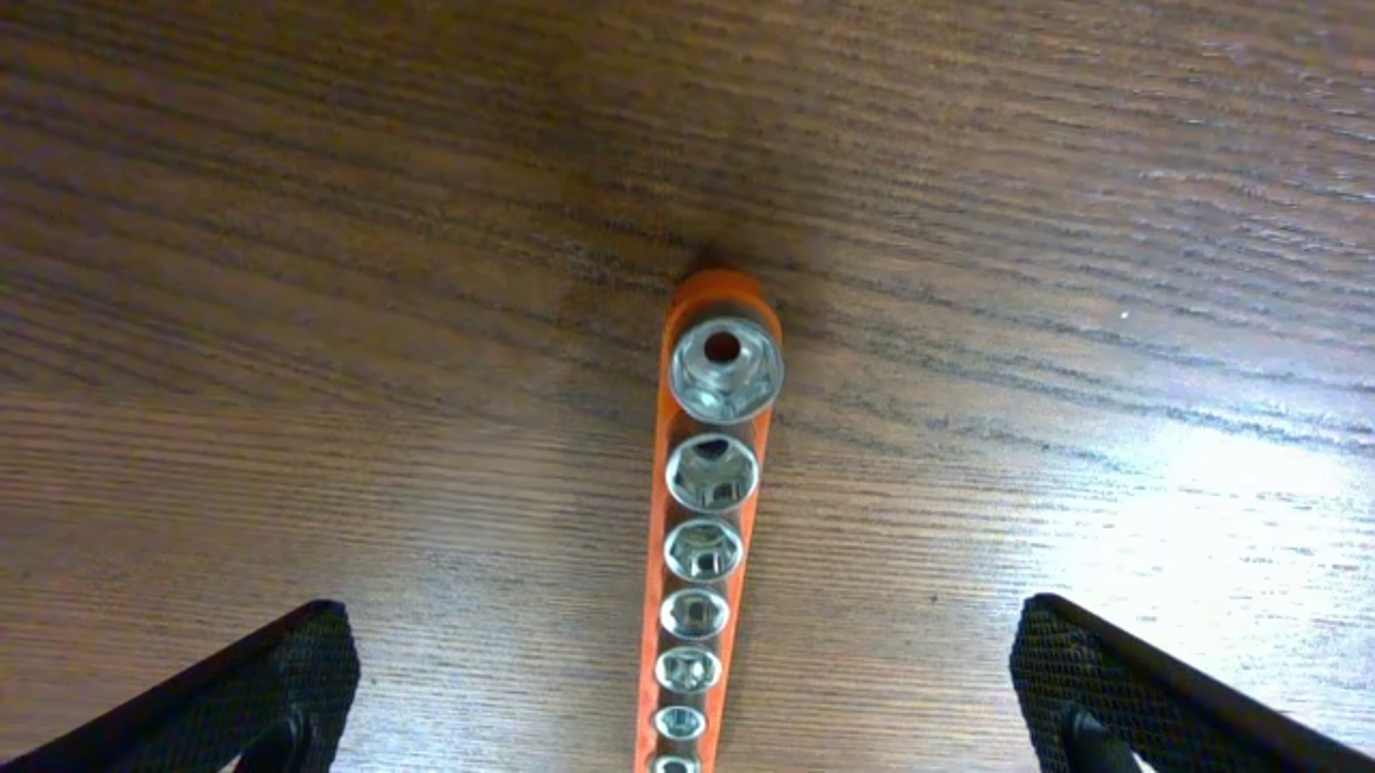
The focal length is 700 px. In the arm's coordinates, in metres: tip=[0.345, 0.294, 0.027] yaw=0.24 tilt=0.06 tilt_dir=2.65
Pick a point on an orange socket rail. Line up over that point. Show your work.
Orange socket rail: at (718, 293)
Going straight down, the gripper lands at: (688, 557)
Gap right in the image ~ 0.004 m
Gap up in the image ~ 0.040 m
Image right, in the arm's axes = (cos(yaw), sin(yaw)) = (cos(0.24), sin(0.24)) = (0.971, 0.238)
Image up, in the arm's axes = (-sin(yaw), cos(yaw)) = (-0.238, 0.971)
Move = gap right * image right + gap up * image up = 0.004 * (0.971, 0.238) + 0.040 * (-0.238, 0.971) = (-0.006, 0.040) m
Goal = tip + move = (0.345, 0.294) + (-0.006, 0.040) = (0.339, 0.334) m
Distance to move = sqrt((-0.006)**2 + 0.040**2) = 0.040 m
Lined up before the move (within 0.02 m)? 0.040 >= 0.02, so no
